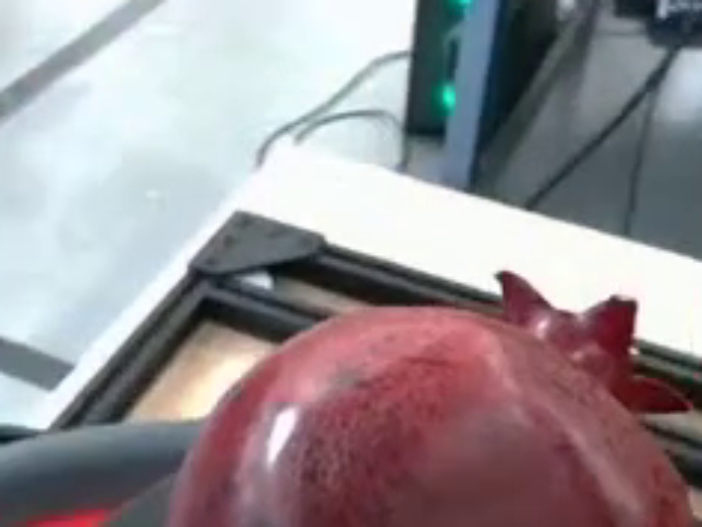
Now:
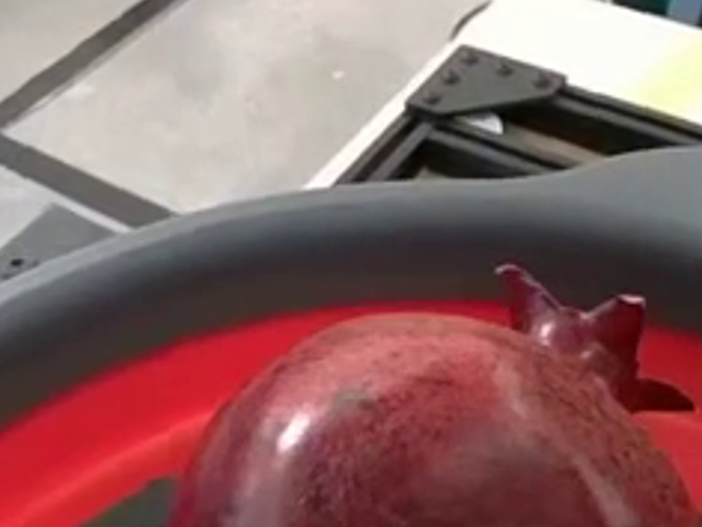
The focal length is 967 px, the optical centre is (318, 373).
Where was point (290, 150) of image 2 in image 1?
[109, 271]
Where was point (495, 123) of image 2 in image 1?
[266, 279]
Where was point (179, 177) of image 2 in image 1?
[0, 299]
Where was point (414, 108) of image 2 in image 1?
[195, 269]
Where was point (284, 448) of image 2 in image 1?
moved
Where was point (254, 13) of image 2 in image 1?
[68, 136]
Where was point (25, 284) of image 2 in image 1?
out of view
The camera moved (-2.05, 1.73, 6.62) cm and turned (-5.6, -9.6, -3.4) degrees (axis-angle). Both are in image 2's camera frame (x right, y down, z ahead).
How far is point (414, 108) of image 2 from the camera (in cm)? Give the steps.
Same point in image 1: (195, 269)
Lens distortion: small
With the camera's turn undone = (195, 269) rotated by (5.6, 9.6, 3.4) degrees = (366, 171)
Parallax in y = 171 − 108 = 63 px
Pixels from centre = 171 − 373 = -202 px
Depth = (focal length × move down − pixels from centre × move ahead) ÷ parallax = (967 × 1.73 − (-202) × 6.62) ÷ 63 = (1672.91 − (-1337.24)) ÷ 63 = 3010.15 ÷ 63 = 47.8 cm
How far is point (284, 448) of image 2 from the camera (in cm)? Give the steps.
Same point in image 1: it moved, so can't triangulate
Estimated depth ≈ 7.8 cm
